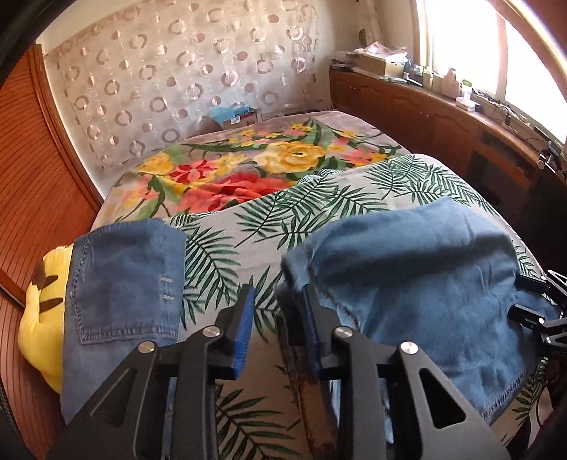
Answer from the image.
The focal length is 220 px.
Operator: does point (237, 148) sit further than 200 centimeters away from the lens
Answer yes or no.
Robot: No
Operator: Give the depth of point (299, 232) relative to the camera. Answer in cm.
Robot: Roughly 26 centimeters.
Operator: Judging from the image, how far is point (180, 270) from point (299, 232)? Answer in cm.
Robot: About 14 centimeters apart.
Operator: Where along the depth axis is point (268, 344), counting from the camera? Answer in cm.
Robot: Its depth is about 17 centimeters.
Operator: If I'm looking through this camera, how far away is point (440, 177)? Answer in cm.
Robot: 30 centimeters, roughly.
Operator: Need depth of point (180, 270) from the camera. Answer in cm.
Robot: 22 centimeters, roughly.
